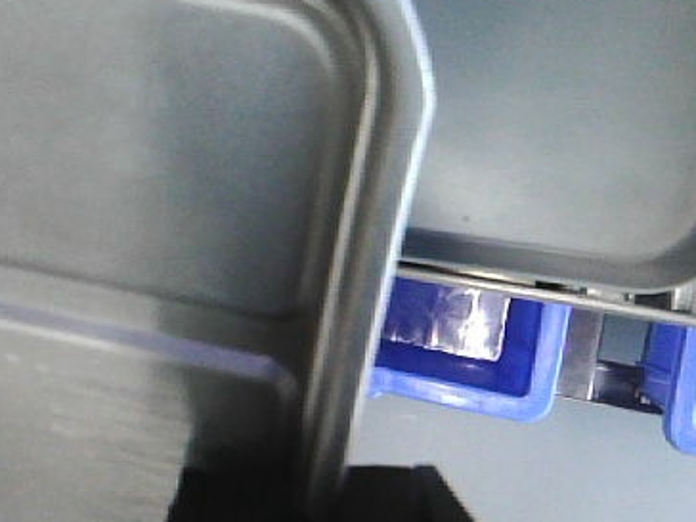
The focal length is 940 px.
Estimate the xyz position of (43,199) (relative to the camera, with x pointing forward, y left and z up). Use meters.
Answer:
(0.123, 0.040, 0.008)

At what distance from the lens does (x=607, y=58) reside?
0.275 m

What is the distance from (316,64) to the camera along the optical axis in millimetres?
116

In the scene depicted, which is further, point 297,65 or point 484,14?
point 484,14

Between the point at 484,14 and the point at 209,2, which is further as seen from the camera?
the point at 484,14

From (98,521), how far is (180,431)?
2.1 cm

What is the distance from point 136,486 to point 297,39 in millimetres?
64

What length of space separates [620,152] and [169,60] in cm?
18.6

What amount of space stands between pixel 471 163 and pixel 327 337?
17.1 cm

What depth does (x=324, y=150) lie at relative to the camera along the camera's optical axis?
0.118 m

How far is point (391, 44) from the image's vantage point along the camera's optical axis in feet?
0.356

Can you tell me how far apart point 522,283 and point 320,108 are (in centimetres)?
16.8

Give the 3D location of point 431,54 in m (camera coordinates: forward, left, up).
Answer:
(0.278, -0.024, 0.060)

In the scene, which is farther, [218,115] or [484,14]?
[484,14]

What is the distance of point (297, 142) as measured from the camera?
4.66 inches

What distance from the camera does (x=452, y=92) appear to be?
277 millimetres

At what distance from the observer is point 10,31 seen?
0.119 m

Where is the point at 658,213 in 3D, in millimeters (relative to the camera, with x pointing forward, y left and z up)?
(275, -88, 14)

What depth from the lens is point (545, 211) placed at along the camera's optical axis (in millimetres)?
277

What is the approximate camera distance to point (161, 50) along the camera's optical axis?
0.118m

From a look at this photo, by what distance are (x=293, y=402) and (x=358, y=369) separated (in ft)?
0.040
